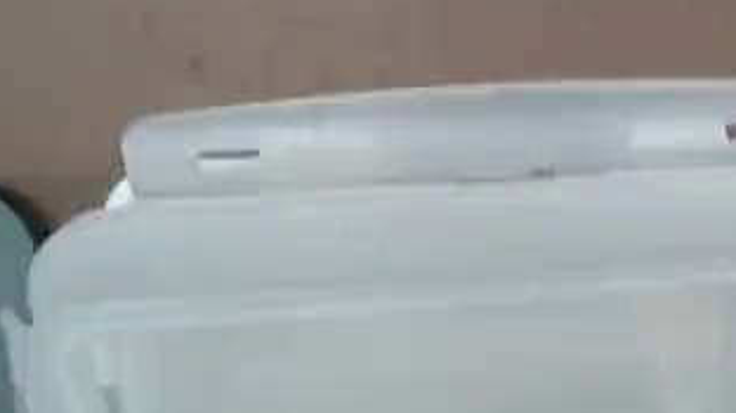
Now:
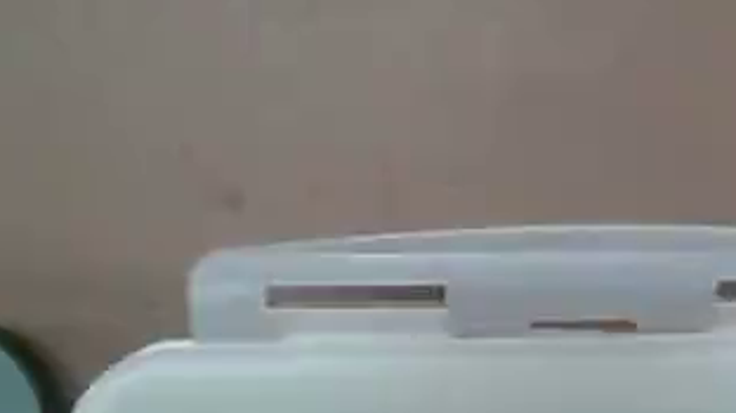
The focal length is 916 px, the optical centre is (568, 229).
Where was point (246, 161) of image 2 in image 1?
[205, 32]
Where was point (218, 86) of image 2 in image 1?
out of view
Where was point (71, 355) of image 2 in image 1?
[57, 207]
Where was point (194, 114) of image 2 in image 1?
out of view
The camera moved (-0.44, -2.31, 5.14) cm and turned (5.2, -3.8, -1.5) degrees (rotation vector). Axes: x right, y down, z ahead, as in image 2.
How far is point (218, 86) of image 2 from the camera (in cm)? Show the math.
Same point in image 1: out of view, so can't triangulate
Depth: about 29.6 cm
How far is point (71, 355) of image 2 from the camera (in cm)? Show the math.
Same point in image 1: (57, 207)
Lens distortion: small
Corrected for the turn = (57, 207) rotated by (-5.2, 3.8, 1.5) degrees = (133, 277)
Shift in y = 277 - 355 = -78 px
Pixels from centre = 277 - 229 = 48 px
Depth = (focal length * move down - pixels from centre * move ahead) / shift = (916 * (-2.31) - 48 * 5.14) / (-78) = (-2115.96 - 246.72) / (-78) = -2362.68 / (-78) = 30.3 cm
